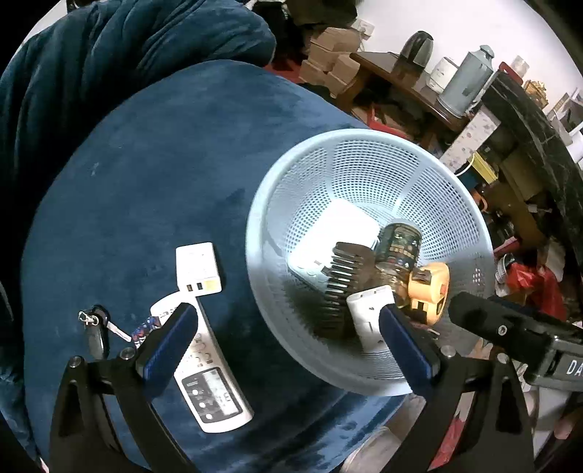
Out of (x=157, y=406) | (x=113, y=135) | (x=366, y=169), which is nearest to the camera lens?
(x=157, y=406)

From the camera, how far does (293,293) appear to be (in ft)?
0.64

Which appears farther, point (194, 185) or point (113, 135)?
point (113, 135)

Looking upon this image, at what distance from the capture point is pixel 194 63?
0.37m

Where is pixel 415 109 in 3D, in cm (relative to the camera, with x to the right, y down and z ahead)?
(67.5, -71.7, 90.9)

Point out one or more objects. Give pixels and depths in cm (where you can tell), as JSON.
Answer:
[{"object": "display", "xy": [210, 386], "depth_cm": 16.3}, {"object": "patterned strap", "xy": [144, 330]}]

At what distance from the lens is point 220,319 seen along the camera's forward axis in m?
0.20

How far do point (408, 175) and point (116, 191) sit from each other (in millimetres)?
390

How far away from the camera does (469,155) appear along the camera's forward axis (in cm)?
56.1

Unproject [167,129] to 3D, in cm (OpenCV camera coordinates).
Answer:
(-19.7, -18.3, 28.8)

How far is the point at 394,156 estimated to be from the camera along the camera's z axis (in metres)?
0.23

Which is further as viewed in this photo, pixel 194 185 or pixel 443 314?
pixel 194 185

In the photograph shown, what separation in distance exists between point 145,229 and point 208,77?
1.140ft

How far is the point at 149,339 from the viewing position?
0.07m

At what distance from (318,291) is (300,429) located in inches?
5.45

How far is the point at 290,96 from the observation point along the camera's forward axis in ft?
1.08

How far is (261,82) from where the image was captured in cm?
34.5

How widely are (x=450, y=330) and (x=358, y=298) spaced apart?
0.358ft
